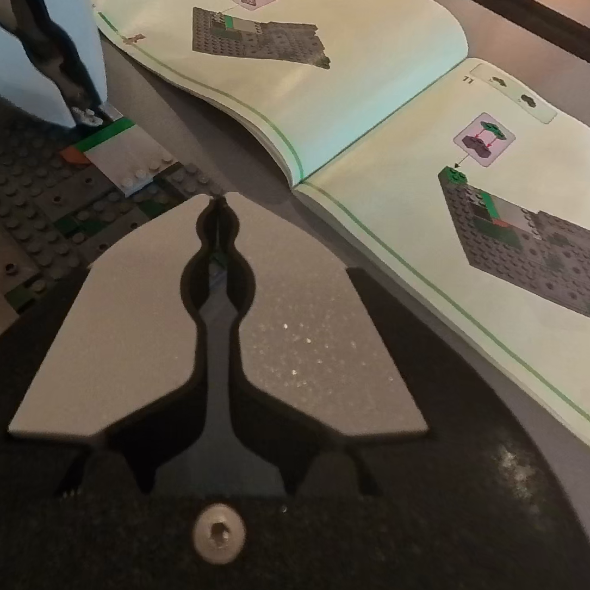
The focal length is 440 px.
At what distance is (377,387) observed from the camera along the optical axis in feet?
0.251

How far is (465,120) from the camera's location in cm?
26.0

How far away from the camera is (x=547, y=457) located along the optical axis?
0.190m

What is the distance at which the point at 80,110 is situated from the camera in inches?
7.71

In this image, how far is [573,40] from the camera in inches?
13.21

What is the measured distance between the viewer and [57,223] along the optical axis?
0.170m

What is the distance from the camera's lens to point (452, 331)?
0.668 feet

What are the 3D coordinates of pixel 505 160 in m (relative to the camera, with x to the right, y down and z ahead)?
(0.112, -0.077, 0.255)

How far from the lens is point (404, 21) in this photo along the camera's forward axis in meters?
0.264

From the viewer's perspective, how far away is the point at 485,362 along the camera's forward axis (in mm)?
201

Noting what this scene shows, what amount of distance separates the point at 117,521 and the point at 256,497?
1.6 centimetres

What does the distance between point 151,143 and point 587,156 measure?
0.800 feet

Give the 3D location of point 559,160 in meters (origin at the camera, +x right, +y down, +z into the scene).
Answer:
(0.144, -0.079, 0.265)

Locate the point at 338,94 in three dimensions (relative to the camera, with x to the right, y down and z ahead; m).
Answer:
(0.022, -0.107, 0.225)

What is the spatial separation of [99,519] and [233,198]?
8.4cm
